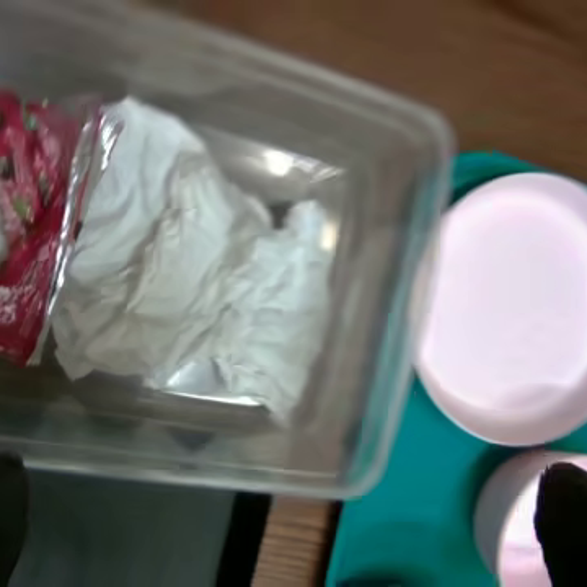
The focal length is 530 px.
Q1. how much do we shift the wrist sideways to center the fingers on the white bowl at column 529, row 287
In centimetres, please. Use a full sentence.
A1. The left/right displacement of the white bowl at column 529, row 287 relative to the tool tip is 17.4 centimetres to the right.

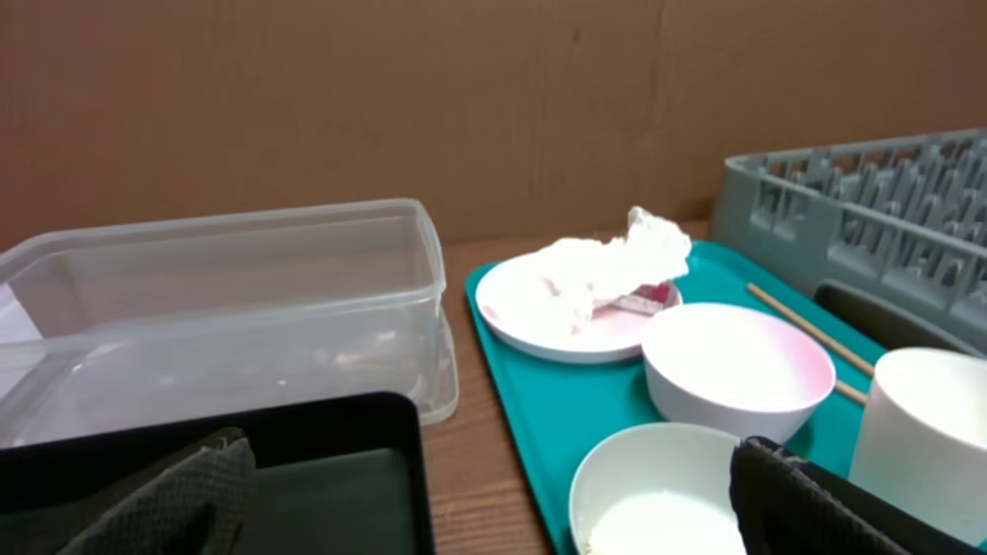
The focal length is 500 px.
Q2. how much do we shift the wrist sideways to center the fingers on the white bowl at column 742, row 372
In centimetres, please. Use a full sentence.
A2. The left/right displacement of the white bowl at column 742, row 372 relative to the tool tip is 18.4 centimetres to the right.

